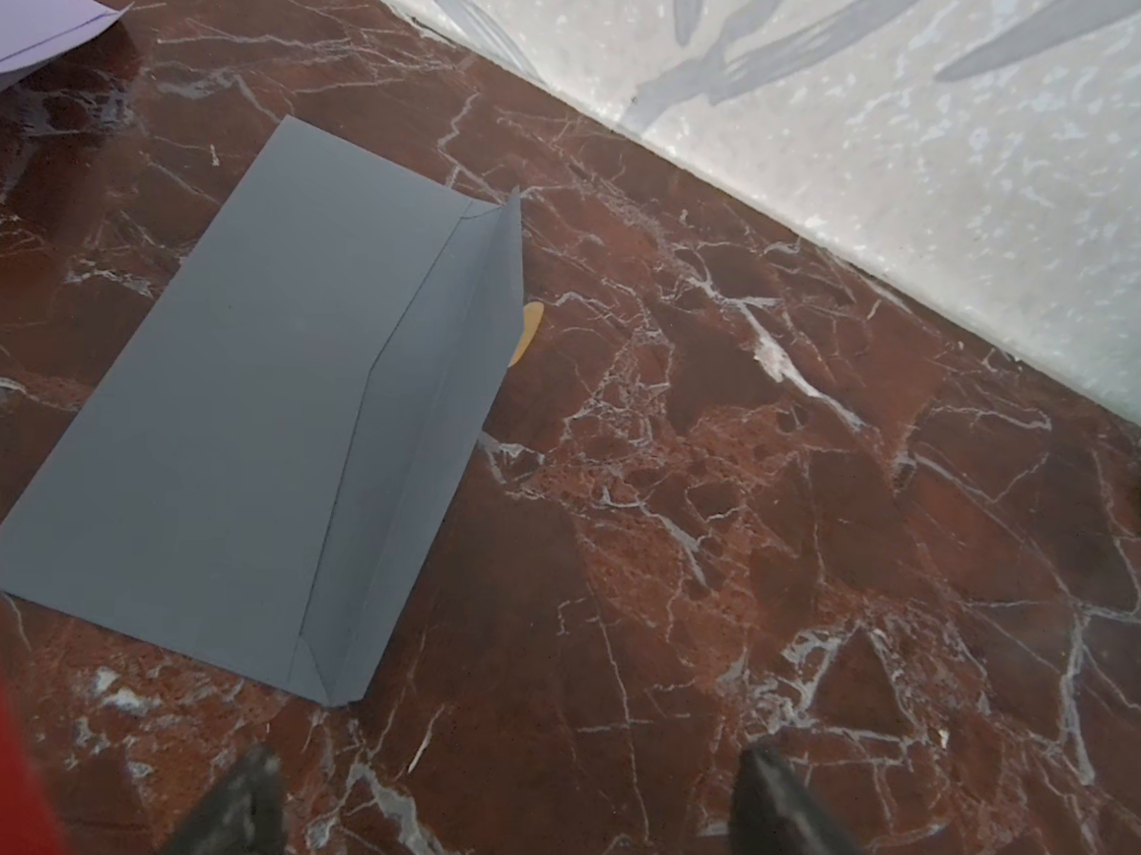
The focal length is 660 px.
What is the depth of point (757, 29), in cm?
37.0
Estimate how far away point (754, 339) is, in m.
0.342
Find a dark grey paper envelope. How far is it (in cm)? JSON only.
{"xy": [226, 517], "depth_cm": 21.9}
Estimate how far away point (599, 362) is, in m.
0.302
